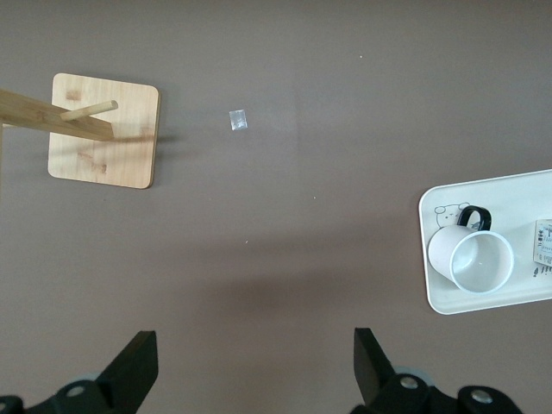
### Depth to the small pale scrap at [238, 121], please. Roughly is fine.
527 millimeters.

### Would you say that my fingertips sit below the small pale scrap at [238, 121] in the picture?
Yes.

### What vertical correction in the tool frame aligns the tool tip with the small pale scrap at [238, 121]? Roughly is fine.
Up 171 millimeters.

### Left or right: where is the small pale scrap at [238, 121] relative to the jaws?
Left.

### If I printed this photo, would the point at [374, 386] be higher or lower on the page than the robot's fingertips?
Lower.

